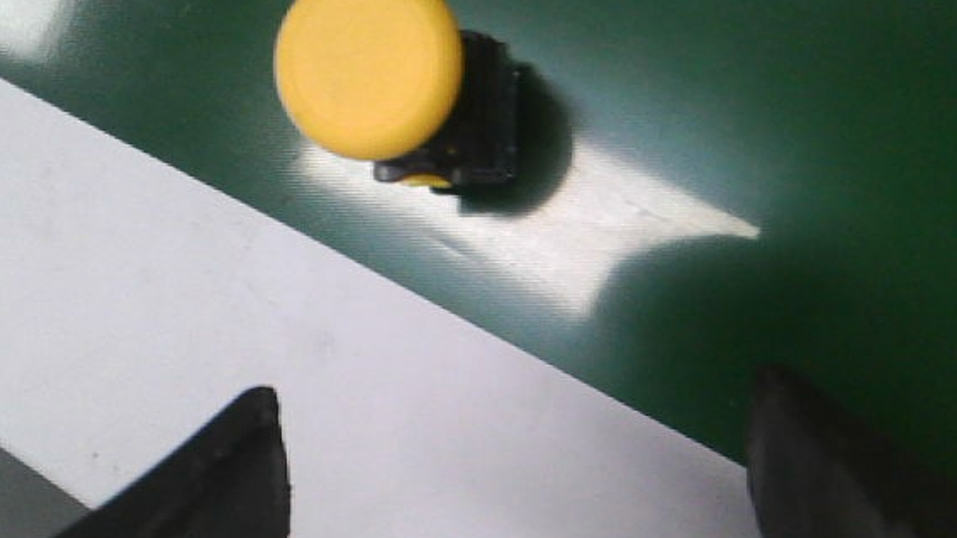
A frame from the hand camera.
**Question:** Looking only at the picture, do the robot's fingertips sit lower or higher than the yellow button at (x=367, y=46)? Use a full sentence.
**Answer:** In the picture, the robot's fingertips appear lower than the yellow button at (x=367, y=46).

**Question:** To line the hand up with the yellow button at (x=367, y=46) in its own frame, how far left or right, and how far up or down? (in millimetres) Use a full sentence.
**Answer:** The alignment correction needed for the yellow button at (x=367, y=46) in the gripper's own frame is 29 mm to the left and 46 mm up.

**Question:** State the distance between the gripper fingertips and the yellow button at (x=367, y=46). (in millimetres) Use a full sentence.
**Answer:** The yellow button at (x=367, y=46) is located 78 mm from the end effector's fingertips.

